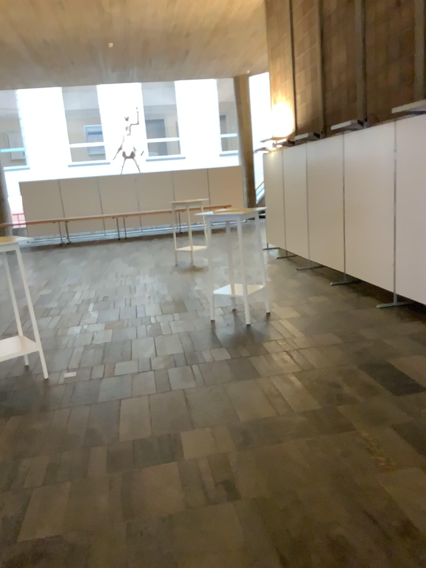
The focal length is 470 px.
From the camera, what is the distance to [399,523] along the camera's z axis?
201 cm

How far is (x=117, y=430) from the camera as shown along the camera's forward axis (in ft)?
9.76

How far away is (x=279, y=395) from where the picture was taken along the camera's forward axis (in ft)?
10.7

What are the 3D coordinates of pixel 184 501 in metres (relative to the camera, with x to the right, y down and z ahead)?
(-0.14, 1.06, 2.27)

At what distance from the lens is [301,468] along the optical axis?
2.44 meters

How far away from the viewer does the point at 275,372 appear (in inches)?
144

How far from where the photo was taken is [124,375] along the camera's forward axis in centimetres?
385

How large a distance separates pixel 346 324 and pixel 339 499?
2.57 m

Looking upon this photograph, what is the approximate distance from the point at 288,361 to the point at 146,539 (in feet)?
6.76

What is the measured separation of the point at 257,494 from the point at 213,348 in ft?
6.84

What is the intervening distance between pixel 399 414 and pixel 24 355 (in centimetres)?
294

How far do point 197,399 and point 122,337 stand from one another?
1.69 metres

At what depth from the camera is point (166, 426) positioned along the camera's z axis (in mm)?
2980

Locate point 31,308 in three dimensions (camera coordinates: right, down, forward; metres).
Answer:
(-1.61, 0.23, 4.14)

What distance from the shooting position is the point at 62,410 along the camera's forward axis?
3320 mm

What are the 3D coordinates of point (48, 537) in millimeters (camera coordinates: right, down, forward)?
(-744, 1148, 2115)

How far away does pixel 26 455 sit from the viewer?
9.14ft

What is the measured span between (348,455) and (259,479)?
513 mm
